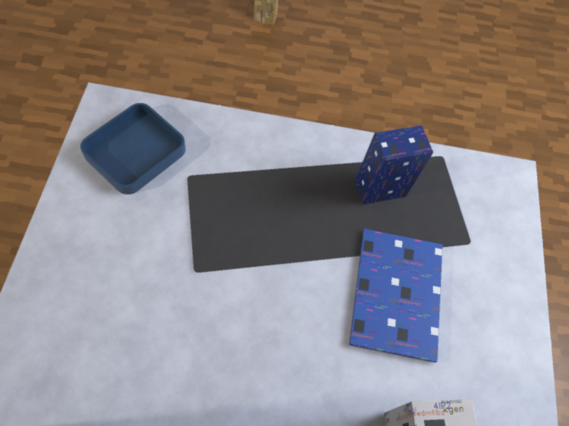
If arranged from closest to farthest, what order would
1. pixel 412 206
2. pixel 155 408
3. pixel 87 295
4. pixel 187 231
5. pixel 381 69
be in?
pixel 155 408 → pixel 87 295 → pixel 187 231 → pixel 412 206 → pixel 381 69

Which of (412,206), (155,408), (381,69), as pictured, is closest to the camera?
(155,408)

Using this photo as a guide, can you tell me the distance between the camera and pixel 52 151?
6.781 feet

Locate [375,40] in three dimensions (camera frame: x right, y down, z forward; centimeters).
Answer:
(43.5, -82.2, 249.1)

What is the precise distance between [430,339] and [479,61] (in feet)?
6.307

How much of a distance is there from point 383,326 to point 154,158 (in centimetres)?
56.9

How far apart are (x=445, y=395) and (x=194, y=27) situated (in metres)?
2.037

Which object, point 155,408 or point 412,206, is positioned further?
point 412,206

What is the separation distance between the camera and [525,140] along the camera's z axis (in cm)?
230.2

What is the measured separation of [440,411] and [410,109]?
5.772 ft

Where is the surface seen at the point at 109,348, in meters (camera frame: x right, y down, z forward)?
(-0.305, 0.237, 0.914)

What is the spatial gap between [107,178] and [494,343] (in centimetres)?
81.2

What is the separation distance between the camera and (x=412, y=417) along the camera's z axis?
2.507 feet

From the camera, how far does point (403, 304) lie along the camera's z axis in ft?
3.225

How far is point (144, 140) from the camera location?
1.107m

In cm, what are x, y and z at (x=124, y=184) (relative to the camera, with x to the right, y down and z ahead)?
(-32.3, -5.8, 105.7)

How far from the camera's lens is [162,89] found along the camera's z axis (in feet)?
7.381

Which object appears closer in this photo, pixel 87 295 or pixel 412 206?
pixel 87 295

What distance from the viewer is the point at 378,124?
2.269 m

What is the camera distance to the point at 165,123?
3.612ft

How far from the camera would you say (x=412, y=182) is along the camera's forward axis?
1.043 meters

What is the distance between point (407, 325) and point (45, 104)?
1.830m
